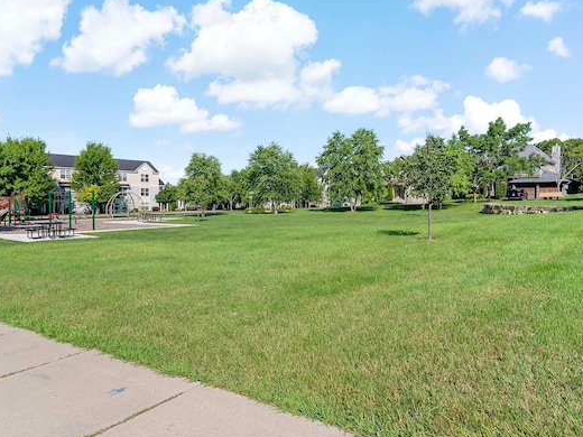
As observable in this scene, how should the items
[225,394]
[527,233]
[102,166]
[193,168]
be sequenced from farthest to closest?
1. [102,166]
2. [193,168]
3. [527,233]
4. [225,394]

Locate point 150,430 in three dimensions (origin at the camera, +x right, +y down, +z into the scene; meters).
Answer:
(-1.09, 1.64, 3.15)

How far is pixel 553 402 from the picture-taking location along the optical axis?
3.23m

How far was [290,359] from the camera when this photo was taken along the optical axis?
14.4 feet

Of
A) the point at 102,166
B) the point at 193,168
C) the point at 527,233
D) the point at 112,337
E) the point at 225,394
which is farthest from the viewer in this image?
the point at 102,166

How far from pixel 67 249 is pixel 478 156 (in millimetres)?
49631

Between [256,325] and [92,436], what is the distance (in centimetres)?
271

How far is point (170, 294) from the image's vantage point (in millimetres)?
7745

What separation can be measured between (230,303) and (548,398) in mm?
4810

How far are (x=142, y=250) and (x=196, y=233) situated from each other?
27.4 ft

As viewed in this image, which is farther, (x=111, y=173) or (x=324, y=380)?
(x=111, y=173)

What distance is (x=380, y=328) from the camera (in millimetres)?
5269

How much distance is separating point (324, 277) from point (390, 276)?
4.71 ft

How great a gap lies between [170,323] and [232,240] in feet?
41.4

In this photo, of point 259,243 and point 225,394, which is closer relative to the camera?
point 225,394

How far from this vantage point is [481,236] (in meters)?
14.6

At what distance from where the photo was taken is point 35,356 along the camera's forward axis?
15.7 feet

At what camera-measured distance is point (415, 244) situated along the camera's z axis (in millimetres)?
13823

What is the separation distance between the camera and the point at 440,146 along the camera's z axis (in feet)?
51.2

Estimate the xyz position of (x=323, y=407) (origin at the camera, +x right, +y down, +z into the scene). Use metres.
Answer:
(0.27, 1.57, 3.36)

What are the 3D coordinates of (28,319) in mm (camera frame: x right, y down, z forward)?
(-4009, 1548, 6244)

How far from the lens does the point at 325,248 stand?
14.0m

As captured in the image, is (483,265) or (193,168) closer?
(483,265)
